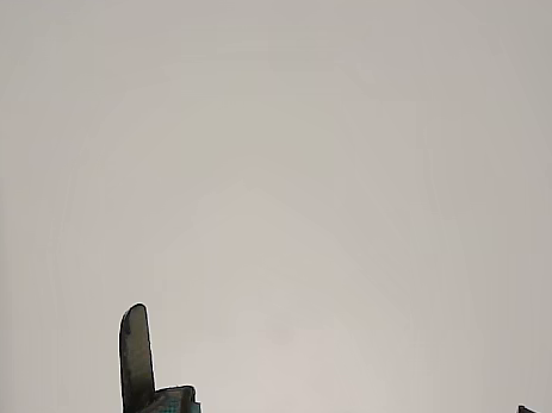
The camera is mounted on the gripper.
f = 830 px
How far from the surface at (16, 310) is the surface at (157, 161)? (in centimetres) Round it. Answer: Roughly 8 cm in a straight line.
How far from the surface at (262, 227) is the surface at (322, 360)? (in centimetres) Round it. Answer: Roughly 5 cm in a straight line.
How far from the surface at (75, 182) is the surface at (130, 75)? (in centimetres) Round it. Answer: Roughly 5 cm in a straight line.
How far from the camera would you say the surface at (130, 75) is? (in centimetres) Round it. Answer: Roughly 32 cm.
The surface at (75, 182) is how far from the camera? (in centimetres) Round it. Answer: Roughly 31 cm from the viewpoint.
